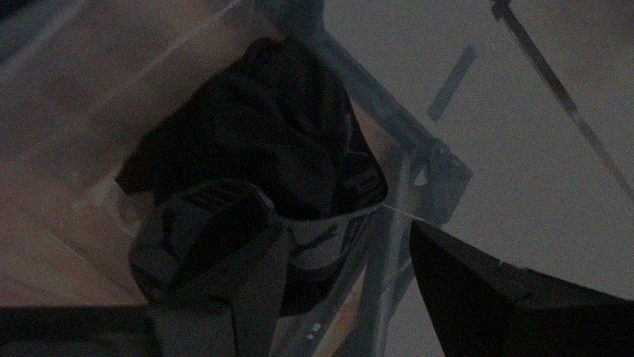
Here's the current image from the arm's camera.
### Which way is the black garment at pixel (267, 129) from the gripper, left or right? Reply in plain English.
From what I can see, left.

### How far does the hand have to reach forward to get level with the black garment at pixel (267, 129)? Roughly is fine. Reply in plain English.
About 9 cm.

